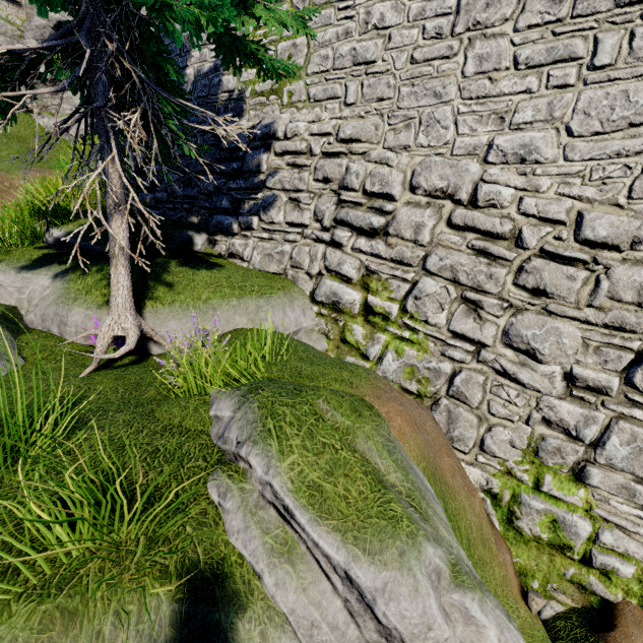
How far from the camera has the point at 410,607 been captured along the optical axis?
166 centimetres

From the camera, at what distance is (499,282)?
4401 millimetres

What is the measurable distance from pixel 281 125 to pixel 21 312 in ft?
18.4

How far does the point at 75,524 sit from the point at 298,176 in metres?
5.82

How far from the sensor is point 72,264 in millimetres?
5690

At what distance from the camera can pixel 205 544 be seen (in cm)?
183

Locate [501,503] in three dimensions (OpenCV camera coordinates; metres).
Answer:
(2.45, 2.47, 4.44)

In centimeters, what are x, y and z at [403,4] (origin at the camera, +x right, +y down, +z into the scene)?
(127, -491, 502)

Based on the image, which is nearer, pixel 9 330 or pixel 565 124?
pixel 565 124

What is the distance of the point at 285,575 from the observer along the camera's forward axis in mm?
1776

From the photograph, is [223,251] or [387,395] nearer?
[387,395]

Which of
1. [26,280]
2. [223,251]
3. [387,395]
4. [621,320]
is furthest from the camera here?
[223,251]

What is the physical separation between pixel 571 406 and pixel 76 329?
700 cm

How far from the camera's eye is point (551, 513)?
13.8 feet

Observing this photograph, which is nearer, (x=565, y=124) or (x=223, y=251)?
(x=565, y=124)

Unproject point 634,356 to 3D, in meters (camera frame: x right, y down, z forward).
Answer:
(3.73, 0.41, 3.88)

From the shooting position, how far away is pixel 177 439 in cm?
255

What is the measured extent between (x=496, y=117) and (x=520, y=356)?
336 centimetres

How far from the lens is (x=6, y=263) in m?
5.63

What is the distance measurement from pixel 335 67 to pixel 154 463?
22.1ft

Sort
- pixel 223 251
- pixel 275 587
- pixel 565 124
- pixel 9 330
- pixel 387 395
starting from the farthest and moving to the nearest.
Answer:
pixel 223 251 > pixel 9 330 > pixel 565 124 > pixel 387 395 > pixel 275 587

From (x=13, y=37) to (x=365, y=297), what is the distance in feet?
65.1

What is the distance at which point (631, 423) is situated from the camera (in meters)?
3.91
